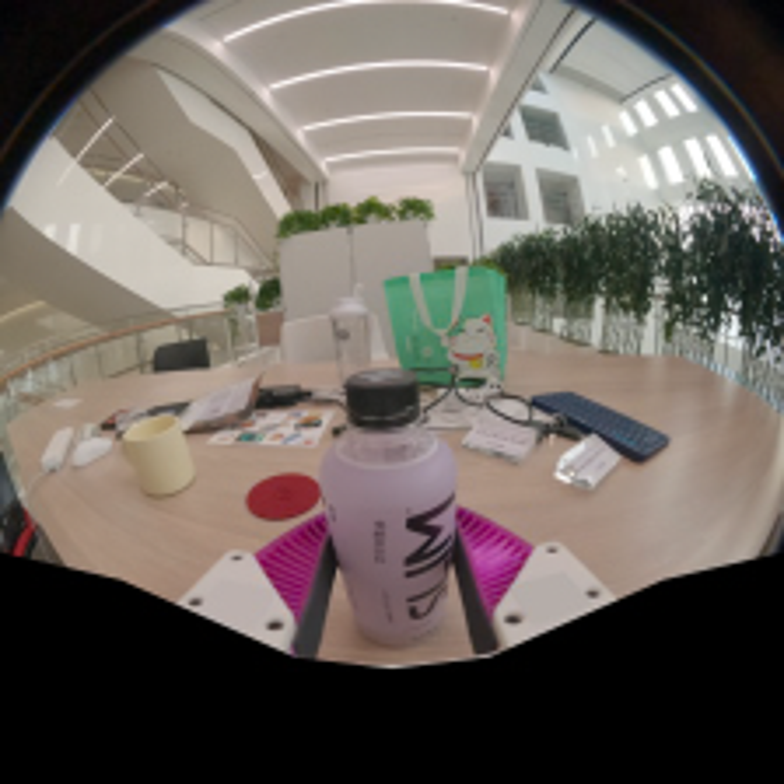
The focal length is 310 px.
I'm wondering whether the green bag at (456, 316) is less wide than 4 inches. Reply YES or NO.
NO

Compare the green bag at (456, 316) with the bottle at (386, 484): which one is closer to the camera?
The bottle is closest.

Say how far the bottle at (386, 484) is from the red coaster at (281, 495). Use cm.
Roughly 27.4 centimeters in a straight line.

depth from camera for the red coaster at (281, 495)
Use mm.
About 320 millimeters from the camera.

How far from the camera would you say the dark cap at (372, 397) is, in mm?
96 millimeters, roughly.

